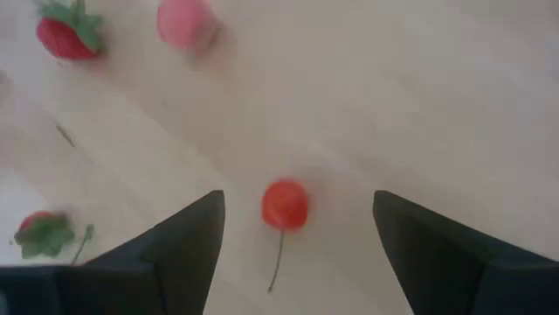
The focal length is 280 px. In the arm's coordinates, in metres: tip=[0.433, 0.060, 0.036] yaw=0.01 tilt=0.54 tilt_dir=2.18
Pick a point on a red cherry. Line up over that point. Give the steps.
Red cherry: pixel (286, 204)
Where the gripper would land: (326, 200)
Gap right in the image ≈ -0.017 m
Gap up in the image ≈ -0.001 m
Image right, in the arm's axes = (cos(yaw), sin(yaw)) = (cos(0.01), sin(0.01)) = (1.000, 0.010)
Image up, in the arm's axes = (-sin(yaw), cos(yaw)) = (-0.010, 1.000)
Move = gap right · image right + gap up · image up = -0.017 · (1.000, 0.010) + (-0.001) · (-0.010, 1.000) = (-0.017, -0.001) m
New position = tip + move = (0.433, 0.060) + (-0.017, -0.001) = (0.416, 0.059) m
Length of the move = √((-0.017)² + (-0.001)²) = 0.017 m
Lined up to begin with (within 0.02 m)? 0.017 < 0.02, so yes
